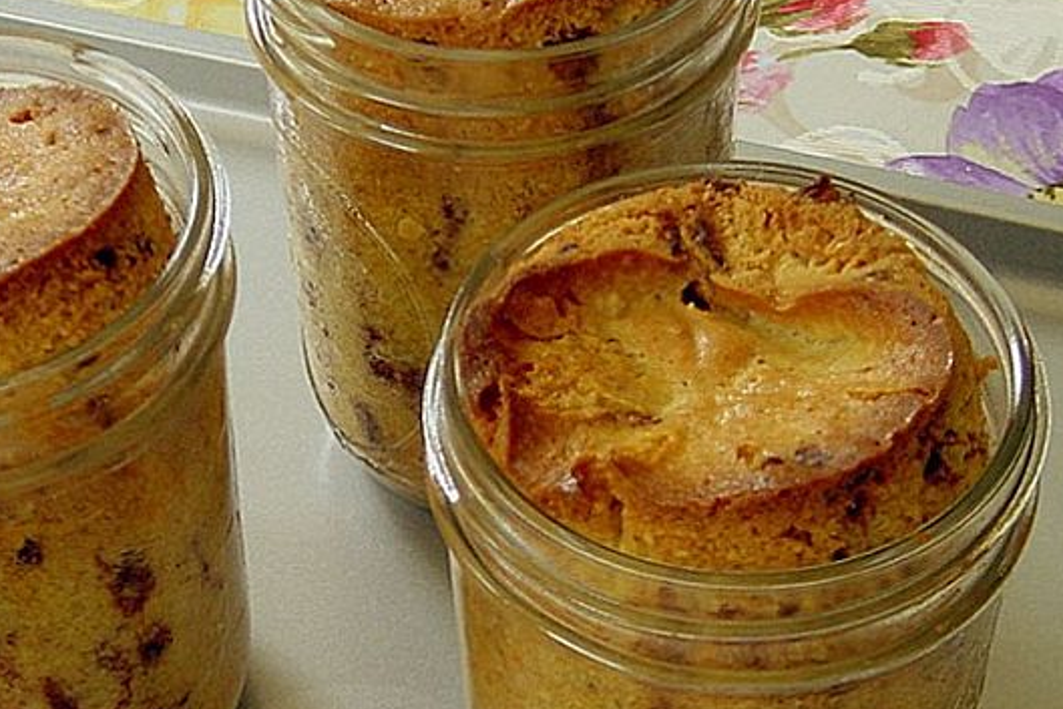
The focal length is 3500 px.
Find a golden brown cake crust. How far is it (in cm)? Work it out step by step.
Location: (730, 380)
Edge pixels: (461, 352), (979, 404)
Span in pixels = sqrt((979 - 461)^2 + (404 - 352)^2) = 521 px
Real span ≈ 7.6 cm
Distance from the camera = focal length * real span / span in pixels = 3500 * 7.6 / 521 = 51.1 cm
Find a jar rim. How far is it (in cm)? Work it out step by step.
Location: (756, 589)
Edge pixels: (431, 444), (1045, 438)
Span in pixels = sqrt((1045 - 431)^2 + (444 - 438)^2) = 614 px
Real span ≈ 8.8 cm
Distance from the camera = focal length * real span / span in pixels = 3500 * 8.8 / 614 = 50.2 cm
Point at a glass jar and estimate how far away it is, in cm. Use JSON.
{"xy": [728, 687], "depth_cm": 49.6}
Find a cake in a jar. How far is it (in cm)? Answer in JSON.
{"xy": [718, 475], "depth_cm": 49.2}
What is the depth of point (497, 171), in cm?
57.4
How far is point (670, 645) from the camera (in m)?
0.494
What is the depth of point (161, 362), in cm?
53.6
